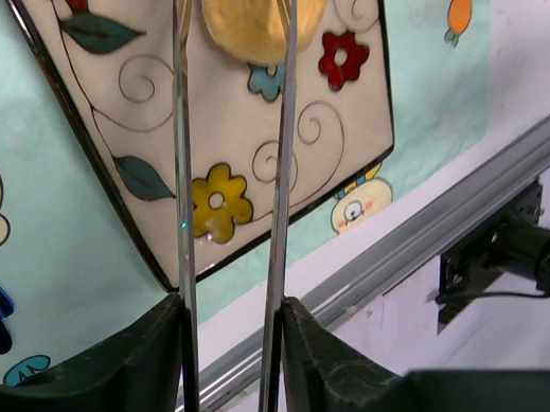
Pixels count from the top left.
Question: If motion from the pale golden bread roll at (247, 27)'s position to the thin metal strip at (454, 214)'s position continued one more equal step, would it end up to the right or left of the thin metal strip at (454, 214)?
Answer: right

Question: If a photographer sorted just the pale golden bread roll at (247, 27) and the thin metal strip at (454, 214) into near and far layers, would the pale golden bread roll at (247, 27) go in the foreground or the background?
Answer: the foreground

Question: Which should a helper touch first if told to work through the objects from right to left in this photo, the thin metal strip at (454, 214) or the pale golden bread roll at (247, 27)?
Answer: the thin metal strip

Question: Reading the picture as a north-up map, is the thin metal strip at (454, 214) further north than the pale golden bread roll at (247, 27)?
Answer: no

